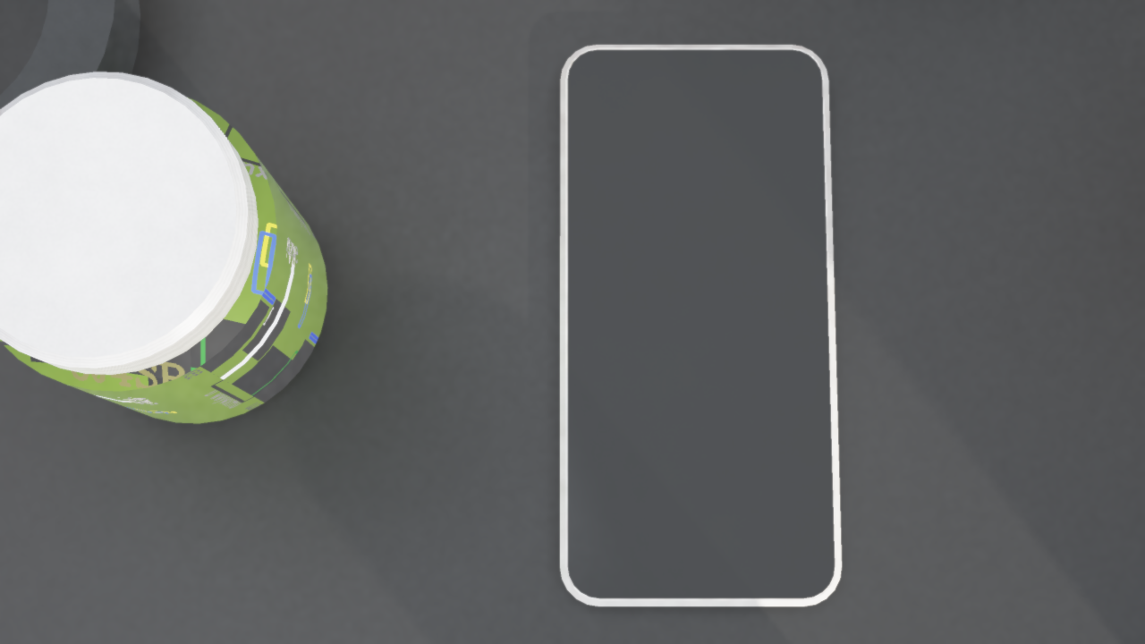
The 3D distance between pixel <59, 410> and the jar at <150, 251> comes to 11 cm.
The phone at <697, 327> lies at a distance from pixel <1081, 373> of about 10 cm.
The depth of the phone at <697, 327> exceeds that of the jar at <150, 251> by 9 cm.
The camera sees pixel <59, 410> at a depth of 43 cm.
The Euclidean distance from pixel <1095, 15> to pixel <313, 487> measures 25 cm.
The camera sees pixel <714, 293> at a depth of 42 cm.
